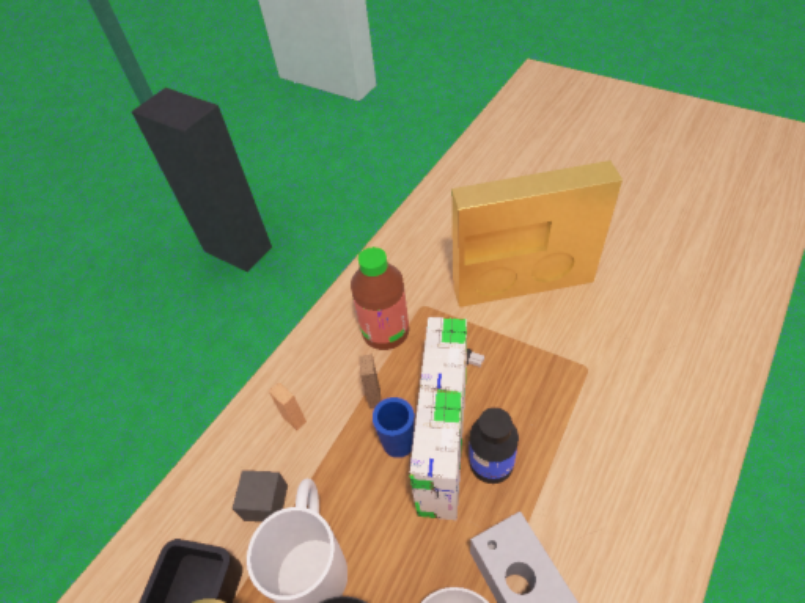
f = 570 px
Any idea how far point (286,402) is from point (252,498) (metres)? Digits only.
0.10

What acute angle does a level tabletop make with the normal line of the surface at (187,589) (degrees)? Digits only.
90

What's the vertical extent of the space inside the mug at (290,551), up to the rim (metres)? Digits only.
0.08

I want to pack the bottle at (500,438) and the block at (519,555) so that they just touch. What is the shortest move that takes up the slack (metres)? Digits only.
0.04

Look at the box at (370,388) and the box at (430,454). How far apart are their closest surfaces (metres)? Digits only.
0.05

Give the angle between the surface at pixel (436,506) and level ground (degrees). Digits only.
90

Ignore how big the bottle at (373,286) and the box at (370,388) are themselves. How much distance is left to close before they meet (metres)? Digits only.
0.05

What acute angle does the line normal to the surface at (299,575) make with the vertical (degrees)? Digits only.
0

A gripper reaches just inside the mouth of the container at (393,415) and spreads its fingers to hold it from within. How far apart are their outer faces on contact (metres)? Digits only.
0.03

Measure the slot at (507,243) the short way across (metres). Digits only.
0.05

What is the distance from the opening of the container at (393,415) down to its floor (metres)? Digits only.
0.06

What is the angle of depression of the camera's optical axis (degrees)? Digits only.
52

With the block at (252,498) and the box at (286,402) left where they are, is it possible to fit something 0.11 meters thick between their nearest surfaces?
no

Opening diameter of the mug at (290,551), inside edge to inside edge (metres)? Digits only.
0.07

